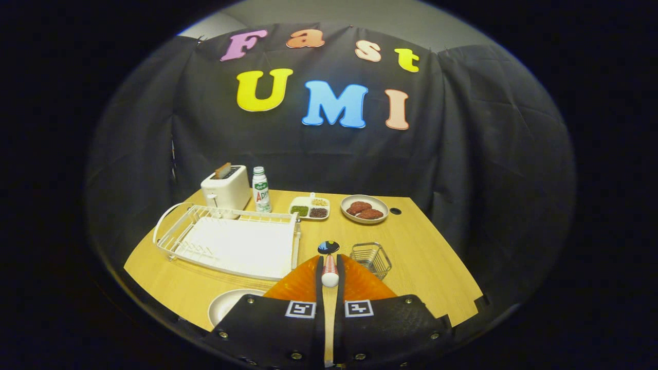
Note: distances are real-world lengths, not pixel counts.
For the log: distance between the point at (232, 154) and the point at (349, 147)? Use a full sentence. The 3D distance between the point at (232, 154) and the point at (349, 147) comes to 685 millimeters.
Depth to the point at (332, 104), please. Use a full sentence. Relative to the camera, the point at (332, 104) sits at a depth of 795 millimeters.
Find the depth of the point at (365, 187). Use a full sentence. Relative to the camera, the point at (365, 187) sits at a depth of 1024 millimeters.
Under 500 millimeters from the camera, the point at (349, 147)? no
